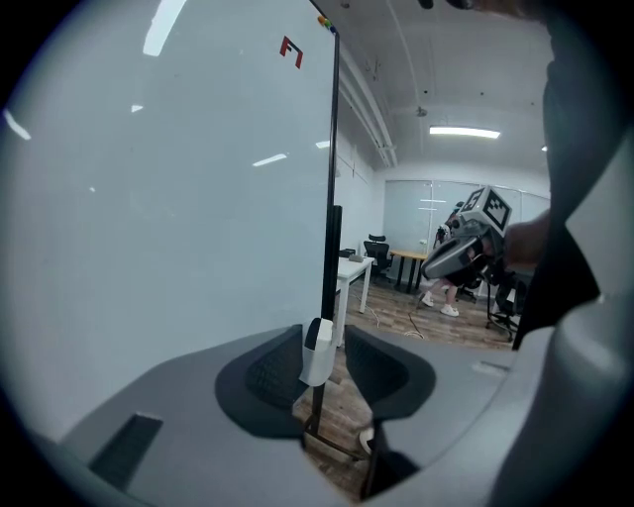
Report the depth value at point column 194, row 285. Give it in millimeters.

The distance between the lens and point column 194, row 285 is 107 mm.

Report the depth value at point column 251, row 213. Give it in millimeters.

The distance between the lens and point column 251, row 213 is 147 mm.

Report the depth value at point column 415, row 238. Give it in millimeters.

The distance between the lens and point column 415, row 238 is 2981 mm.

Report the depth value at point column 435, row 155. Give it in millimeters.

The distance between the lens and point column 435, row 155 is 2500 mm.

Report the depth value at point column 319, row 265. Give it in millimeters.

The distance between the lens and point column 319, row 265 is 281 mm.

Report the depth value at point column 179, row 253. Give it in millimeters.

The distance between the lens and point column 179, row 253 is 95 mm.

